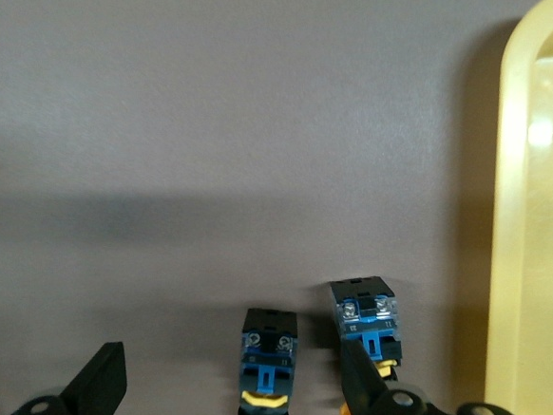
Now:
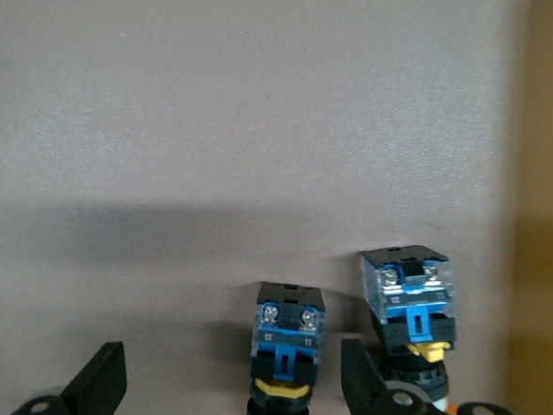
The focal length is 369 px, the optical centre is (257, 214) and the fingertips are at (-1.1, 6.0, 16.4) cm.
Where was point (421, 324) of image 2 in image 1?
[374, 346]
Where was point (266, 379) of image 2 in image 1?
[252, 392]
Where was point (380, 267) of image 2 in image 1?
[340, 302]
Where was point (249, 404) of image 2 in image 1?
[239, 410]
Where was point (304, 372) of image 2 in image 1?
[282, 386]
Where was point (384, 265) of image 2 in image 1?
[344, 300]
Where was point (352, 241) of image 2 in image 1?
[322, 273]
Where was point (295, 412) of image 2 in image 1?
out of view
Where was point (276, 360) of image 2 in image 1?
[259, 377]
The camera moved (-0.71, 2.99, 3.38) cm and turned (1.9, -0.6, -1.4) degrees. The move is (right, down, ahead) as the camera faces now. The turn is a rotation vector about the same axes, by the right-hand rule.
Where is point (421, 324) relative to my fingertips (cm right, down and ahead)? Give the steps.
Same point in image 1: (374, 346)
Lens distortion: small
Without the rotation = (374, 346) rotated by (-1.9, 0.6, 1.4) degrees = (376, 363)
Parallax in x = 376 − 421 = -45 px
Pixels from centre = 376 − 257 = 119 px
Depth = (focal length × move right − pixels from centre × move ahead) / parallax = (369 × (-0.71) − 119 × 3.38) / (-45) = (-261.99 − 402.22) / (-45) = -664.21 / (-45) = 14.8 cm
Right of the camera = (x − centre x) × depth / focal length = (421 − 257) × 14.8 / 369 = 6.6 cm
Down from the camera = (y − centre y) × depth / focal length = (324 − 214) × 14.8 / 369 = 4.4 cm
From the fingertips = (right, down, depth) − fingertips = (6.6, 4.4, 14.8) − (-1.1, 6.0, 16.4) = (7.7, -1.6, -1.6) cm
Between the fingers? no
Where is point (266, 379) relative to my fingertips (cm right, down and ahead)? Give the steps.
Same point in image 1: (252, 392)
Lens distortion: small
Without the rotation = (252, 392) rotated by (-1.9, 0.6, 1.4) degrees = (251, 407)
Parallax in y = 407 − 379 = 28 px
Pixels from centre = 407 − 214 = 193 px
Depth = (focal length × move down − pixels from centre × move ahead) / parallax = (369 × 2.99 − 193 × 3.38) / 28 = (1103.31 − 652.34) / 28 = 450.97 / 28 = 16.1 cm
Right of the camera = (x − centre x) × depth / focal length = (266 − 257) × 16.1 / 369 = 0.4 cm
Down from the camera = (y − centre y) × depth / focal length = (379 − 214) × 16.1 / 369 = 7.2 cm
From the fingertips = (right, down, depth) − fingertips = (0.4, 7.2, 16.1) − (-1.1, 6.0, 16.4) = (1.5, 1.2, -0.3) cm
Between the fingers? maybe
